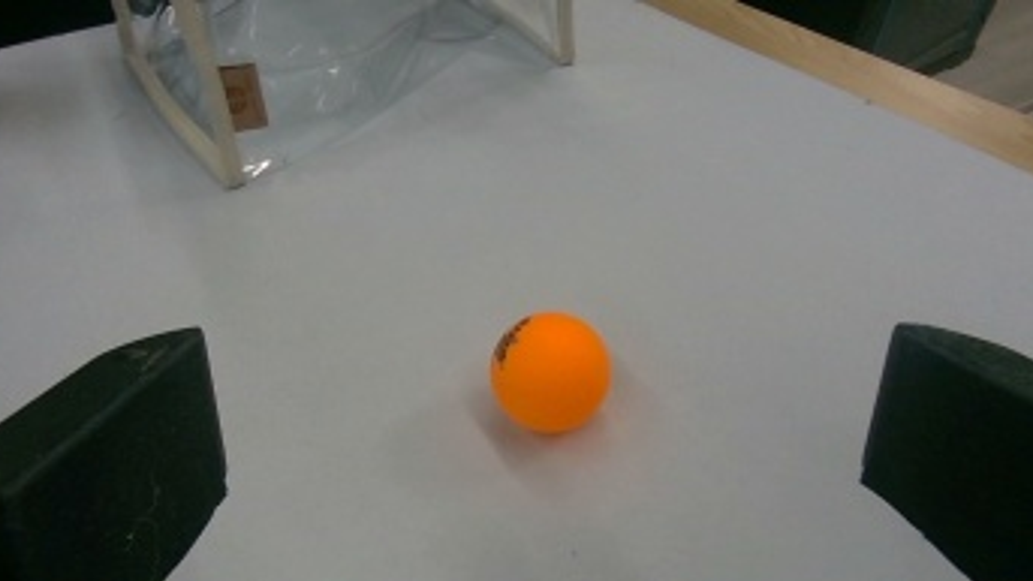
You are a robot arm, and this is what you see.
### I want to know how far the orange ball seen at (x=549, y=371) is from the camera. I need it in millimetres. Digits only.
205

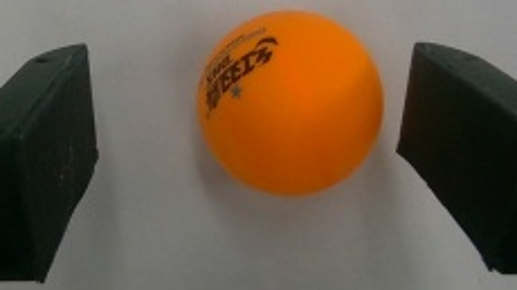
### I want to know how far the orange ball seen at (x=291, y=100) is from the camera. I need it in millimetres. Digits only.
92

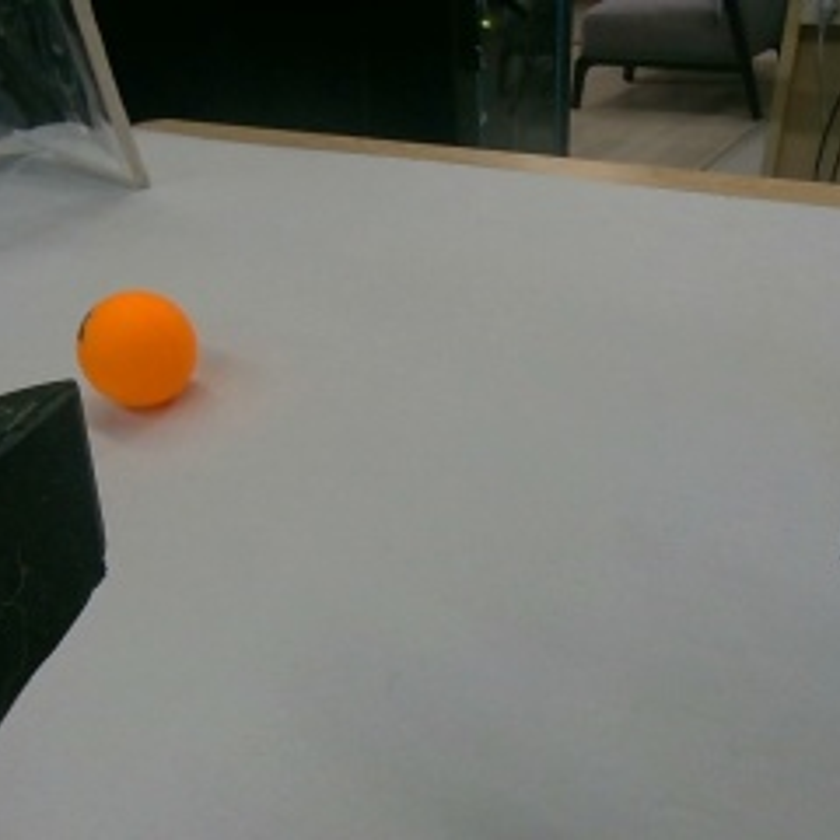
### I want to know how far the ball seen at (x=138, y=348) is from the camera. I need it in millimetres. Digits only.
253

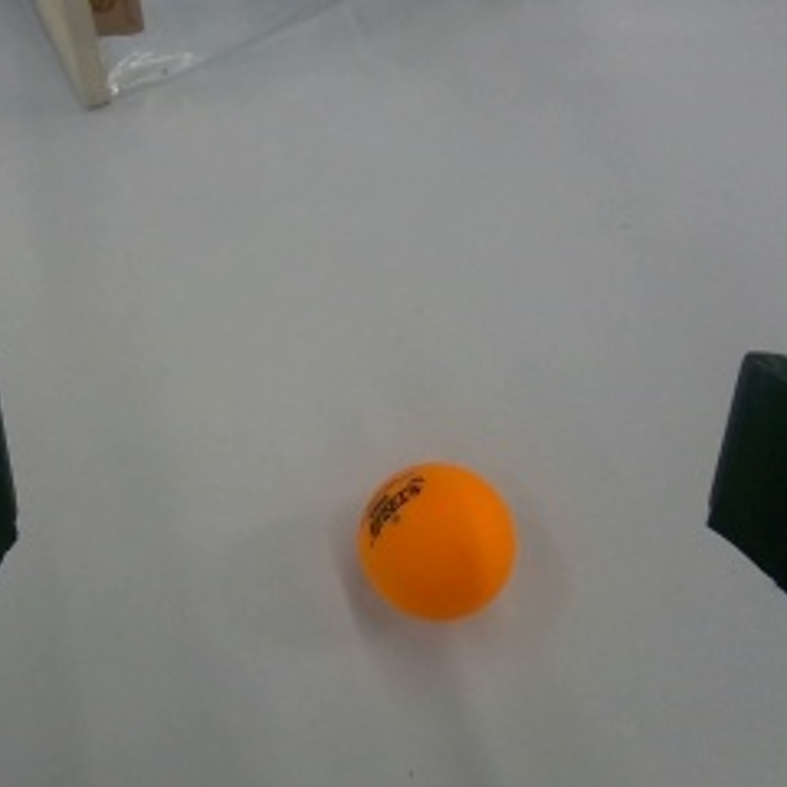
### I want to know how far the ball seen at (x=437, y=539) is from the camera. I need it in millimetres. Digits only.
169

